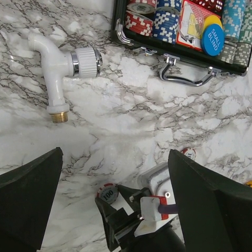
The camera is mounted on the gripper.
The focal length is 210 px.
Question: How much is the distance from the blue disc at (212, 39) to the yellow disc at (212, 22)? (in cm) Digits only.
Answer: 2.9

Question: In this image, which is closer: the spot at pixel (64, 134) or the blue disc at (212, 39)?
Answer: spot at pixel (64, 134)

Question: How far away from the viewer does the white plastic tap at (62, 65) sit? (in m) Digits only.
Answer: 0.244

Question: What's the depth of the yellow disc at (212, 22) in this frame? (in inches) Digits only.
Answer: 13.4

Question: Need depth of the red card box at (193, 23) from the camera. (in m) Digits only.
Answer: 0.325

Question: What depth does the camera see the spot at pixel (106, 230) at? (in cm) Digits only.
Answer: 29.0

